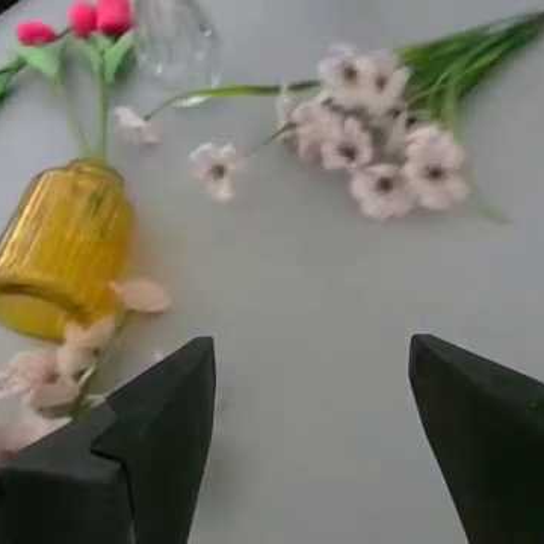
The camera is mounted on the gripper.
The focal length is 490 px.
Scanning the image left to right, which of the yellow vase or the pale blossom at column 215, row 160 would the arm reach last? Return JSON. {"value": "the pale blossom"}
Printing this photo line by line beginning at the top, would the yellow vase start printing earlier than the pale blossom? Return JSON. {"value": "no"}
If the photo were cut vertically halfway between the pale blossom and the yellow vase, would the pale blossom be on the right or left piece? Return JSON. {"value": "right"}
